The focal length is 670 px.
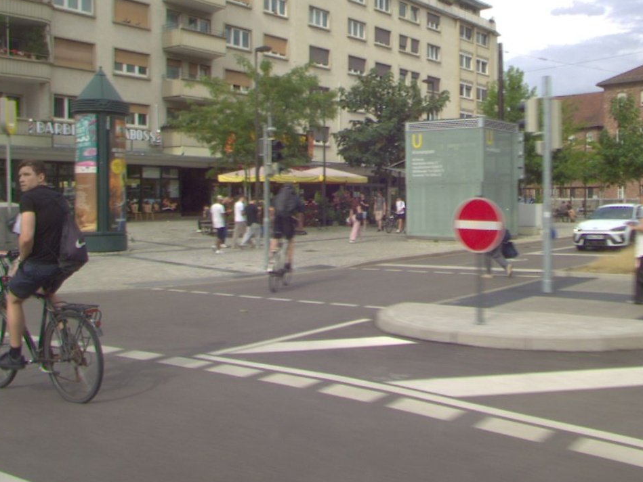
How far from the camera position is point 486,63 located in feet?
216

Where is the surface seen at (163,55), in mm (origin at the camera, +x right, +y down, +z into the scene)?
(-9068, -10377, 38710)

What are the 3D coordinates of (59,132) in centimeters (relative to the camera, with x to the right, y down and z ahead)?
(-1249, -505, 3274)

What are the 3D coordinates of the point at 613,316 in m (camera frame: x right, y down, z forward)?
(3.85, 0.96, 8.58)

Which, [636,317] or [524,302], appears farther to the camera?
[524,302]

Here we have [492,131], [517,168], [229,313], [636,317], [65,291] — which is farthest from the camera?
[517,168]

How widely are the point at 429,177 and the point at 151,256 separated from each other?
10919 mm

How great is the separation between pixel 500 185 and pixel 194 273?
13167 mm

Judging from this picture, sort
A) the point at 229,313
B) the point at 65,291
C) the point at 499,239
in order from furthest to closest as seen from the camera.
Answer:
the point at 229,313, the point at 499,239, the point at 65,291

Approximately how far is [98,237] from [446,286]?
840 cm

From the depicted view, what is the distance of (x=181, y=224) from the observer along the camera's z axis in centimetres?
3436

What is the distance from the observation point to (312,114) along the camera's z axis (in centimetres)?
2801

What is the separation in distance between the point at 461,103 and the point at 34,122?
41156 millimetres

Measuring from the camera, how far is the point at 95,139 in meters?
20.3

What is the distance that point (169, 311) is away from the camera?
10.3 m

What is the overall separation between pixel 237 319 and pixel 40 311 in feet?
13.3

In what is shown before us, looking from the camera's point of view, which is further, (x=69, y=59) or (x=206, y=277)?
(x=69, y=59)

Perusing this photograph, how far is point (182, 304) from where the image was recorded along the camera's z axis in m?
11.0

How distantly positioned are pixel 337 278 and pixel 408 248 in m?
7.86

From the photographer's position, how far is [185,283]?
14209 millimetres

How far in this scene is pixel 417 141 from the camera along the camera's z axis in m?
25.2

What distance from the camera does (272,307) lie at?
10.4m

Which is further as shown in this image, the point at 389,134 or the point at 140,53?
the point at 140,53
